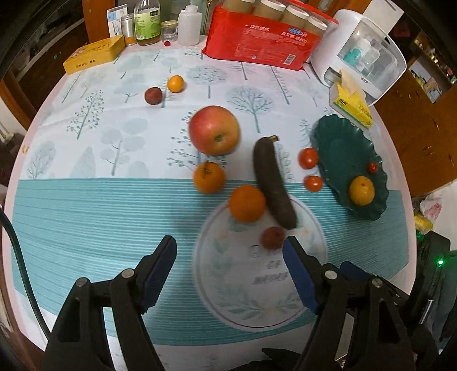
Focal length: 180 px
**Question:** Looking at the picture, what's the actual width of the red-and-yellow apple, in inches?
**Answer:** 2.5 inches.

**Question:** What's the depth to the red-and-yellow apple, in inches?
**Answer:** 7.9 inches.

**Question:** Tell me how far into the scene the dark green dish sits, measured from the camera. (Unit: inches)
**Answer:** 12.3 inches.

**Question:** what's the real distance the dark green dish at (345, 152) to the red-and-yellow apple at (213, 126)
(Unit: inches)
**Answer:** 11.6 inches.

